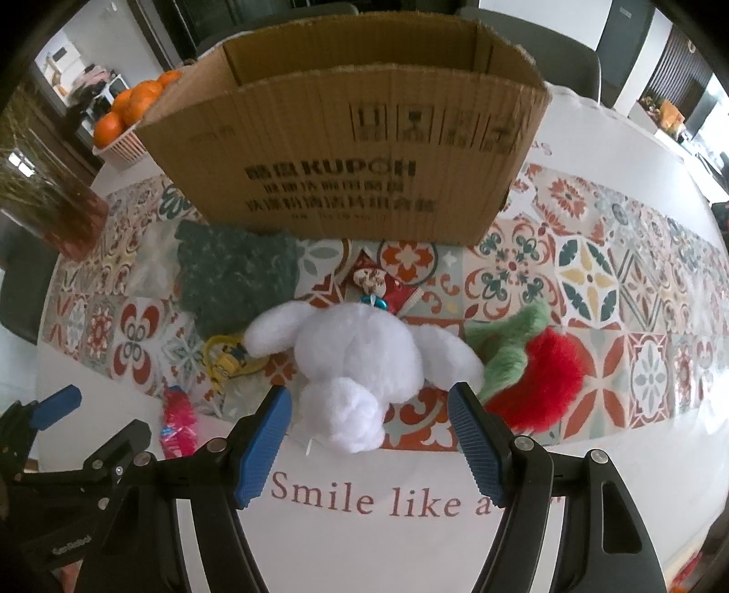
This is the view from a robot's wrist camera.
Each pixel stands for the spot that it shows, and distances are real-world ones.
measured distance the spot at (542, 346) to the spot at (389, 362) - 0.091 metres.
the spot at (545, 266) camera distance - 0.212 metres.
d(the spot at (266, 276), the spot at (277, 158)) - 0.090 metres.
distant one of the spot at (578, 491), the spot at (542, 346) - The spot at (542, 346).
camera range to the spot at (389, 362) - 0.146 metres.
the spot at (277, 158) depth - 0.137 metres.
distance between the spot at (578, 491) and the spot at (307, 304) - 0.173 metres.
